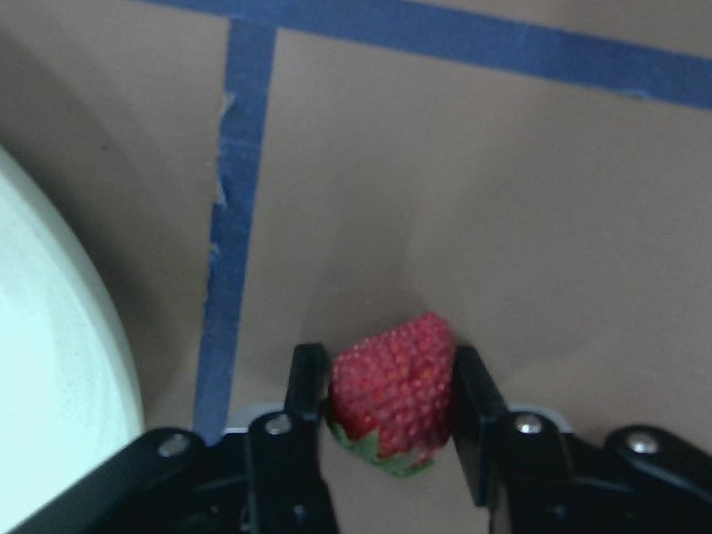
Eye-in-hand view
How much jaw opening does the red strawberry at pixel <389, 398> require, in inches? 1.1
